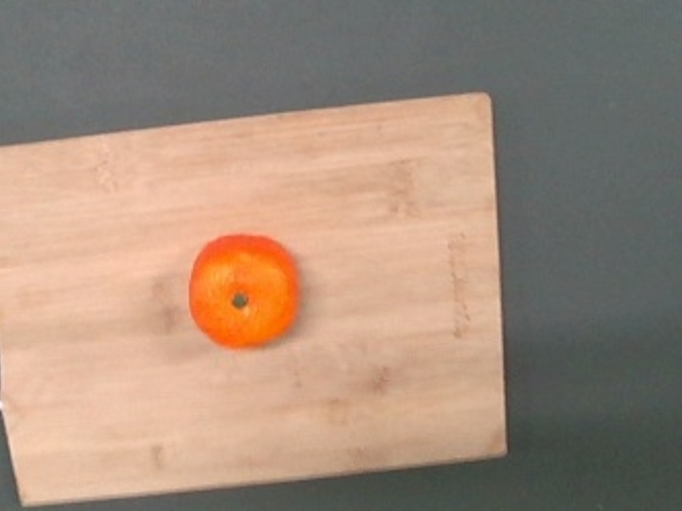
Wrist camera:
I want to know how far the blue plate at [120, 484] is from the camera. I can't answer that: there isn't a blue plate in the photo.
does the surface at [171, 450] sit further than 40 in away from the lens No.
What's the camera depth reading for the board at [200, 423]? 20.3 in.
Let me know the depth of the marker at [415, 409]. No marker in view, so I can't say.
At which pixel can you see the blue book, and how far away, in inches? There isn't a blue book in this view.
